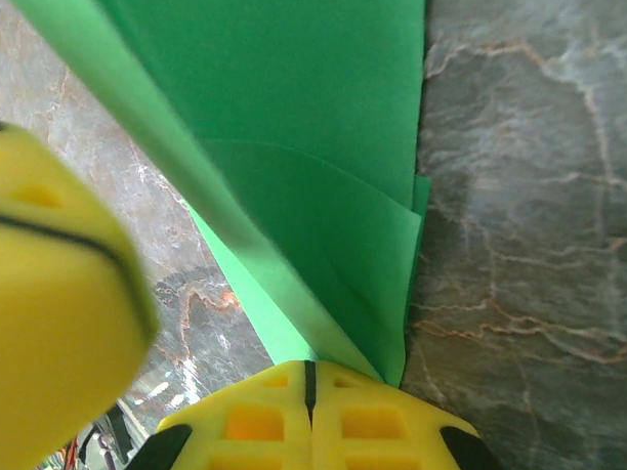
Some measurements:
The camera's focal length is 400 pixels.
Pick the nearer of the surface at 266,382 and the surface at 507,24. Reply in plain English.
The closer one is the surface at 507,24.
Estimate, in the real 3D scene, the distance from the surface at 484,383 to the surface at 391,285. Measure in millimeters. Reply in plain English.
Around 21 mm.
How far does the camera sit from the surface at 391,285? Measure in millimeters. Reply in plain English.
The surface at 391,285 sits about 66 mm away.
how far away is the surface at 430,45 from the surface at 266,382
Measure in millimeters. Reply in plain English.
That's roughly 65 mm.
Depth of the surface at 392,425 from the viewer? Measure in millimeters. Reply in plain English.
It's roughly 70 mm from the lens.
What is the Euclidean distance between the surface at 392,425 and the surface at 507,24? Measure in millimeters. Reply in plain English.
That's roughly 63 mm.
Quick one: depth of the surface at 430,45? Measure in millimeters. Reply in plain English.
The depth is 50 mm.
